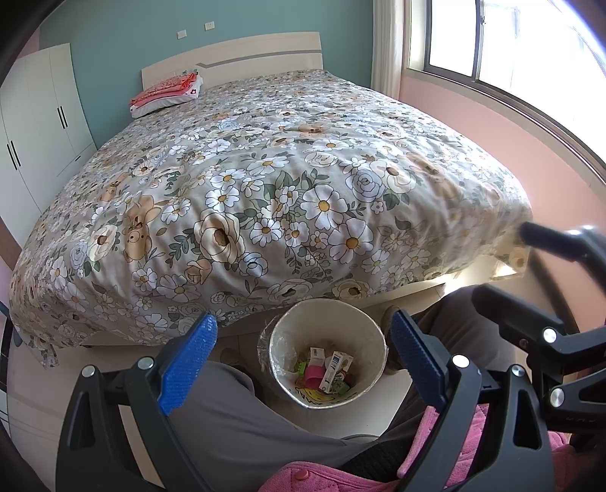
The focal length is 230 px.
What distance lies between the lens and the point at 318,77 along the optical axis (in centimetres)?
146.8

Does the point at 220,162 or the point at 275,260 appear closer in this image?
the point at 275,260

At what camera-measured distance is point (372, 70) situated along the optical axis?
1.739m

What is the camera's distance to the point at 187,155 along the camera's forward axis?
534 millimetres

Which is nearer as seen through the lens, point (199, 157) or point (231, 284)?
point (231, 284)

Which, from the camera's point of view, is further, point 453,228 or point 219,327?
point 219,327

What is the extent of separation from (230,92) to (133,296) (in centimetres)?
156.5

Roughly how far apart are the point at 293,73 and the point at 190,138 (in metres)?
1.600

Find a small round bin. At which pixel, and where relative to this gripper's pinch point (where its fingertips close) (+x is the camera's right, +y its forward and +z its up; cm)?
(328, 333), offset (6.6, 48.9, -19.5)

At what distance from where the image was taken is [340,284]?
48.9 centimetres

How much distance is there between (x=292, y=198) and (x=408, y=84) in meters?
1.982

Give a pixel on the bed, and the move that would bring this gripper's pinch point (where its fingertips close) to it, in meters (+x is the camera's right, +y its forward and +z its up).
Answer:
(265,182), offset (-0.068, 0.252, 0.154)

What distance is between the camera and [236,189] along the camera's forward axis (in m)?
0.382

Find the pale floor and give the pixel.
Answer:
(30, 394)

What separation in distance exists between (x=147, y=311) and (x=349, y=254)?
40.3 cm

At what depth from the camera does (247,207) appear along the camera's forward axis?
0.361 metres

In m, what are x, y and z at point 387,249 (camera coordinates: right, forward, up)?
(0.152, 0.415, 0.003)

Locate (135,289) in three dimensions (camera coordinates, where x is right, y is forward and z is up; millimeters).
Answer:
(-306, 330, -68)

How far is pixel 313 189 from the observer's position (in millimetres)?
375

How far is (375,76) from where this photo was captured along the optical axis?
1.709 meters
